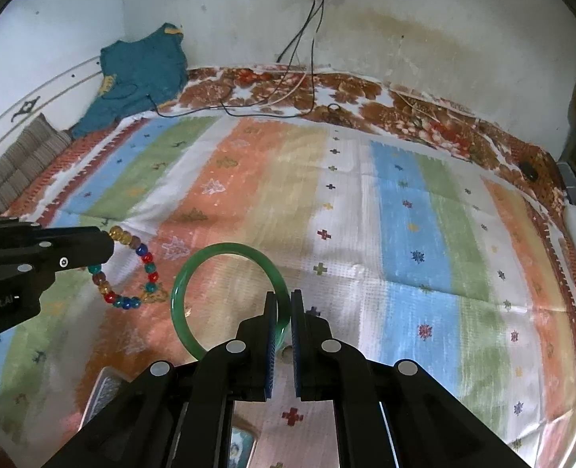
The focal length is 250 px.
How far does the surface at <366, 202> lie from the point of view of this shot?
About 15.0 inches

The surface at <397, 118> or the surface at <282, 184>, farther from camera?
The surface at <397, 118>

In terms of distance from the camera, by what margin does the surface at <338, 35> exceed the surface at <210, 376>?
About 22.4 inches

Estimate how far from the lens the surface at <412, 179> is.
About 17.4 inches

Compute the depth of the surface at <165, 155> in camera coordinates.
About 17.6 inches

